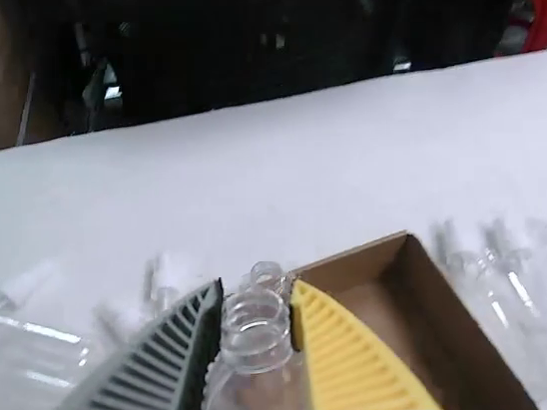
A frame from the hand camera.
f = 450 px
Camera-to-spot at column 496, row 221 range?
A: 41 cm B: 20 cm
A

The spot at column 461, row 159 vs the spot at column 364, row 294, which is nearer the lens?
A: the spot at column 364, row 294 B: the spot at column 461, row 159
A

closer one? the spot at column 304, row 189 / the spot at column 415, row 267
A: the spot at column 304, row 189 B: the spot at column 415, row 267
B

